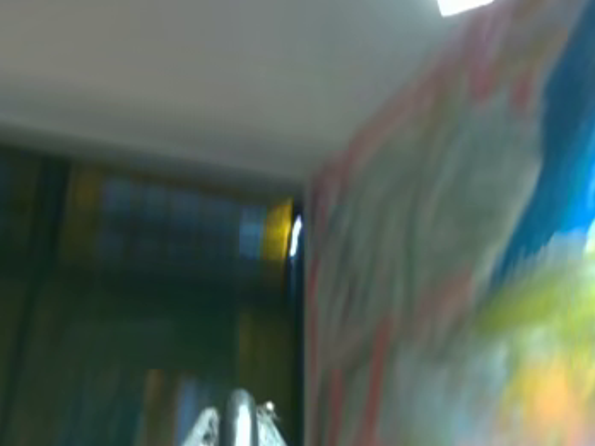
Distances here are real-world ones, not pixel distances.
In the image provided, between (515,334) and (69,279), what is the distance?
1.708 metres

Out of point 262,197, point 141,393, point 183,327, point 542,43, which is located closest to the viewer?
point 542,43

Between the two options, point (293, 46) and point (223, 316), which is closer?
point (293, 46)

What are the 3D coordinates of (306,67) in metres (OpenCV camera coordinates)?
(0.030, -0.576, 2.092)

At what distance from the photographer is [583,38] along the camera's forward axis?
1379mm

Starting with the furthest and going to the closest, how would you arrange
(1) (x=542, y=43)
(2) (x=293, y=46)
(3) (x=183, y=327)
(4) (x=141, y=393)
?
(3) (x=183, y=327) → (4) (x=141, y=393) → (2) (x=293, y=46) → (1) (x=542, y=43)

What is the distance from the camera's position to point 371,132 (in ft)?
7.573

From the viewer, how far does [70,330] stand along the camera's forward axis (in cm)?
215.0

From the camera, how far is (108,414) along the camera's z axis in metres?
2.069

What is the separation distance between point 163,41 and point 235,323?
3.933 ft

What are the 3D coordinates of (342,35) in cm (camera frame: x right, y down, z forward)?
(15.0, -64.4, 195.0)

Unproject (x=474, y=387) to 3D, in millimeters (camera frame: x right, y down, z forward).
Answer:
(443, 416, 1437)

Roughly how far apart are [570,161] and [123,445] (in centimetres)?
176.8

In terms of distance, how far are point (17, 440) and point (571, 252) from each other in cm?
189.0

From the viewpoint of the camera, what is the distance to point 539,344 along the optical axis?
1.288 meters

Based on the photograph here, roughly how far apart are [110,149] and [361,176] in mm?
1169

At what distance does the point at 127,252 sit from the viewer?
2380 mm

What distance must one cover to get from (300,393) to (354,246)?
68.8cm

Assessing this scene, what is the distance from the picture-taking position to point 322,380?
2.209 m

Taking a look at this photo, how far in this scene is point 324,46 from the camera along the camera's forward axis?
200.5 cm

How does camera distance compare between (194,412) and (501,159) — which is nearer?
(501,159)

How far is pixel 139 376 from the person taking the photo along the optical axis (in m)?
2.174

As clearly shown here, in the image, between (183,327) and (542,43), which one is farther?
(183,327)
